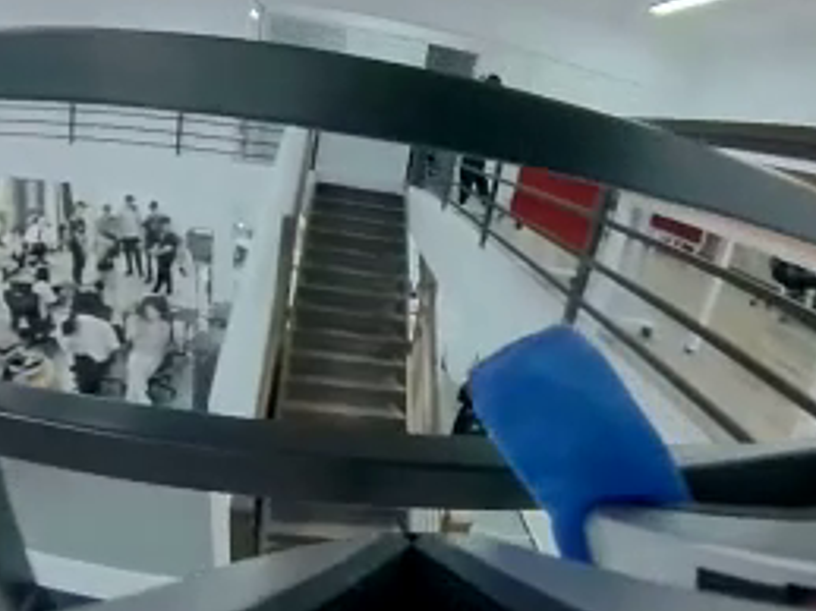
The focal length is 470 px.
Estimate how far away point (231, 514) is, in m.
2.602
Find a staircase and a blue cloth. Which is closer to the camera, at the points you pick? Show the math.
Staircase: at (344, 335), depth: about 475.8 cm
Blue cloth: at (556, 407), depth: about 17.6 cm
Depths: 17.6 < 475.8
Closer: blue cloth
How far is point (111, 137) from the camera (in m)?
5.474
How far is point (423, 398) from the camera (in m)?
4.155
